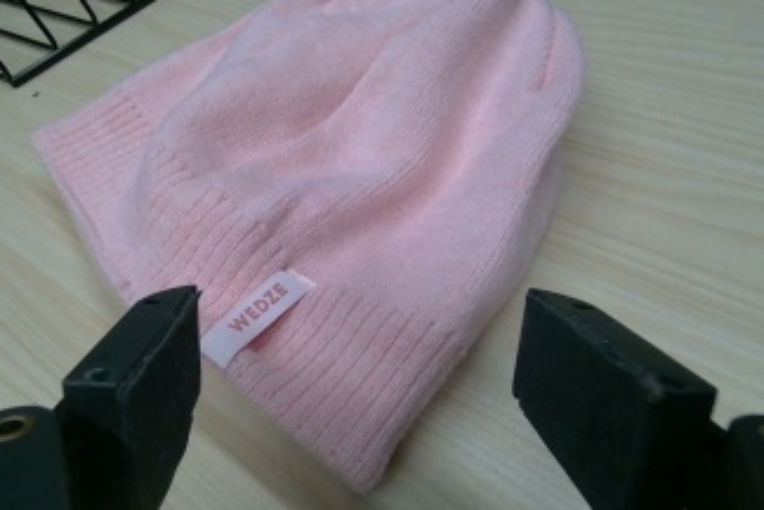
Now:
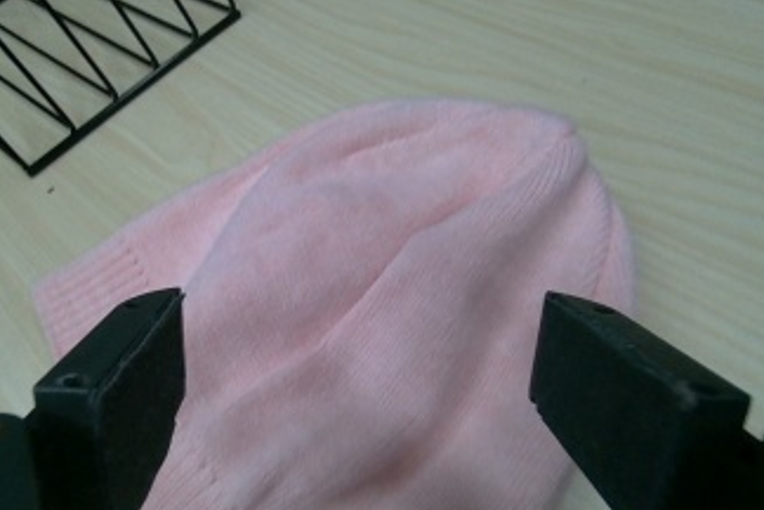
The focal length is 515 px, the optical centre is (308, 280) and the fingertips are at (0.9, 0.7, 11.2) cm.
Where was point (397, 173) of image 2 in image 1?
[368, 9]
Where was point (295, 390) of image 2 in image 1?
[300, 162]
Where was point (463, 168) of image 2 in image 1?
[423, 1]
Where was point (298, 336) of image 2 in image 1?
[296, 129]
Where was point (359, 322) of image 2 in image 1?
[350, 110]
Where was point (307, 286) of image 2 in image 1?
[302, 84]
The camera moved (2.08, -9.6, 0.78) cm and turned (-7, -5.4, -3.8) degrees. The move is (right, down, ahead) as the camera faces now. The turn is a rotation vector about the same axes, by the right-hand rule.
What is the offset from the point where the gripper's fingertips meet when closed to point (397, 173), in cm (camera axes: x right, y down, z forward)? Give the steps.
Match in image 1: (368, 9)
Lens distortion: small
With the camera's turn undone = (368, 9) rotated by (7, 5.4, 3.8) degrees = (447, -76)
Parallax in y = -76 − 173 = -249 px
Pixels from centre = -76 − 280 = -356 px
Depth = (focal length × move down − pixels from centre × move ahead) / parallax = (515 × (-9.6) − (-356) × 0.78) / (-249) = (-4944 − (-277.68)) / (-249) = -4666.32 / (-249) = 18.7 cm
Right of the camera = (x − centre x) × depth / focal length = (397 − 308) × 18.7 / 515 = 3.2 cm
Down from the camera = (y − centre y) × depth / focal length = (173 − 280) × 18.7 / 515 = -3.9 cm
Offset = (right, down, depth) − fingertips = (3.2, -3.9, 18.7) − (0.9, 0.7, 11.2) = (2.3, -4.6, 7.5) cm
If I closed now, would that point be between the fingertips? no
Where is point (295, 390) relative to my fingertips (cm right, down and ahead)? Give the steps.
Match in image 1: (300, 162)
Lens distortion: small
With the camera's turn undone = (300, 162) rotated by (7, 5.4, 3.8) degrees = (360, 94)
Parallax in y = 94 − 390 = -296 px
Pixels from centre = 94 − 280 = -186 px
Depth = (focal length × move down − pixels from centre × move ahead) / parallax = (515 × (-9.6) − (-186) × 0.78) / (-296) = (-4944 − (-145.08)) / (-296) = -4798.92 / (-296) = 16.2 cm
Right of the camera = (x − centre x) × depth / focal length = (295 − 308) × 16.2 / 515 = -0.4 cm
Down from the camera = (y − centre y) × depth / focal length = (390 − 280) × 16.2 / 515 = 3.5 cm
Offset = (right, down, depth) − fingertips = (-0.4, 3.5, 16.2) − (0.9, 0.7, 11.2) = (-1.3, 2.8, 5.0) cm
If I closed now, would that point be between the fingertips? no
